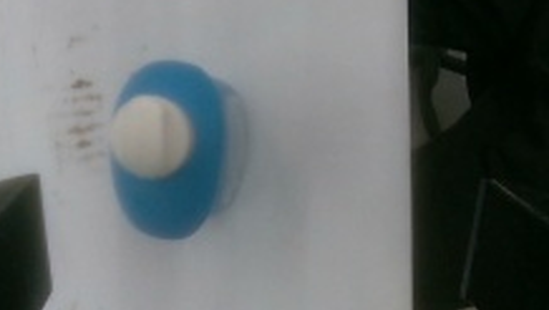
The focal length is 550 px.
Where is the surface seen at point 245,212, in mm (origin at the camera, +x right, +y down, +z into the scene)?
(-22, 43, 406)

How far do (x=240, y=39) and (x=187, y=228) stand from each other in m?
0.192

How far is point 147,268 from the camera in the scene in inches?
16.08

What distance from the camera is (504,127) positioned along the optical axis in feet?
1.740

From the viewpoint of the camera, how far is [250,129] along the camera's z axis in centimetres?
40.5

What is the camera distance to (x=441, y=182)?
0.541 m

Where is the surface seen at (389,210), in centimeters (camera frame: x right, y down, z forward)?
(8.0, 4.0, 40.4)

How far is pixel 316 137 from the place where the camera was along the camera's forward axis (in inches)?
15.91

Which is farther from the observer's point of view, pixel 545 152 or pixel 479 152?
pixel 479 152

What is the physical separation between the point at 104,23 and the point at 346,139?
199 mm

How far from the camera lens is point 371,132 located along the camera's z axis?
403 millimetres

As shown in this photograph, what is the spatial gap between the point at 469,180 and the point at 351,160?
0.583ft

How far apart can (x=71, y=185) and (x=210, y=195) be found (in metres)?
0.202

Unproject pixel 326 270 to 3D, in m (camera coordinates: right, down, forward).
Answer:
(0.037, 0.085, 0.406)

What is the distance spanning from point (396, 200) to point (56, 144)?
25.8 cm

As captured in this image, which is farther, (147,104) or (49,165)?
(49,165)

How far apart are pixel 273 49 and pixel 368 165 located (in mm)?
108

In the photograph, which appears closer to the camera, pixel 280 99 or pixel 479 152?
pixel 280 99

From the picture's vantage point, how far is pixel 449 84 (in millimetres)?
908

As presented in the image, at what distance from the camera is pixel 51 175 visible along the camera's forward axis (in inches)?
16.08

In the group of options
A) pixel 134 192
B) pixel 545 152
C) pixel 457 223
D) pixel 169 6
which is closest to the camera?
pixel 134 192

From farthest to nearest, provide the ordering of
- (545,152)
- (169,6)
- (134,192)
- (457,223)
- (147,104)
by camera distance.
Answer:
1. (457,223)
2. (545,152)
3. (169,6)
4. (134,192)
5. (147,104)

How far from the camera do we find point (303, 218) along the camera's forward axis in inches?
15.96
